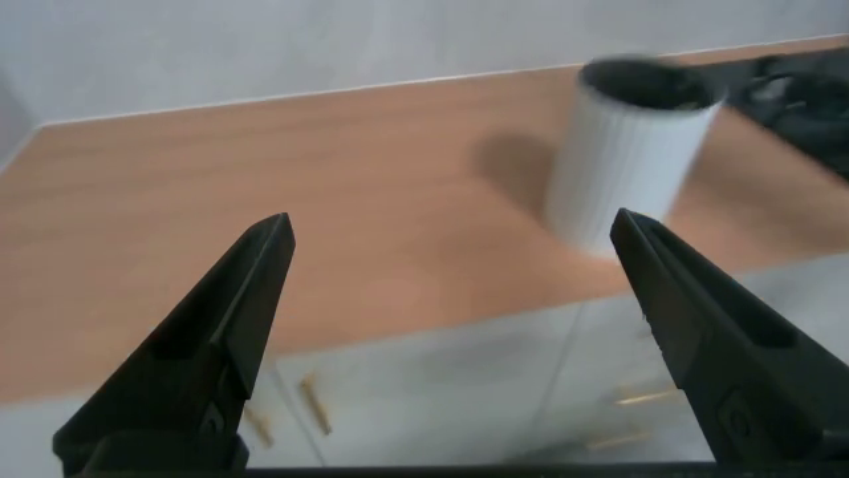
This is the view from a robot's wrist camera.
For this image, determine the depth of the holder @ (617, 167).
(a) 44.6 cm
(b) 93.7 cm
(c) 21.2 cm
a
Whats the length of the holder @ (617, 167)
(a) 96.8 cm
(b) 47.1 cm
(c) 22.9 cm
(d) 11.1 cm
c
